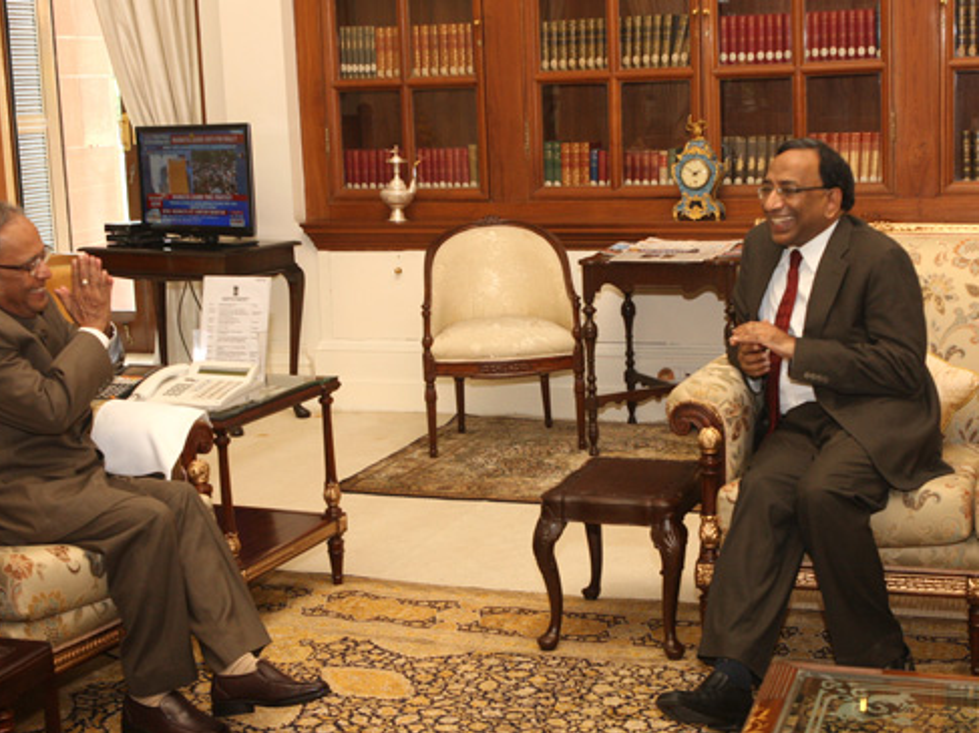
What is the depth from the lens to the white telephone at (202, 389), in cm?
416.4
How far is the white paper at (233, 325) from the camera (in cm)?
418.0
